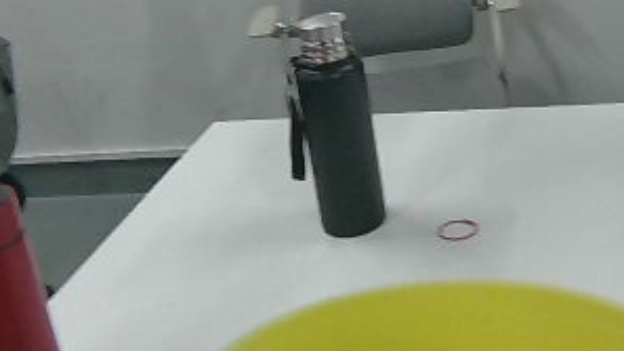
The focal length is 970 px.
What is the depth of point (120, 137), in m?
2.88
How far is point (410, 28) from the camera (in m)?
2.25
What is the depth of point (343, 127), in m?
0.96
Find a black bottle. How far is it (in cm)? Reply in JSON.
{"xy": [330, 101], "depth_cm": 95.0}
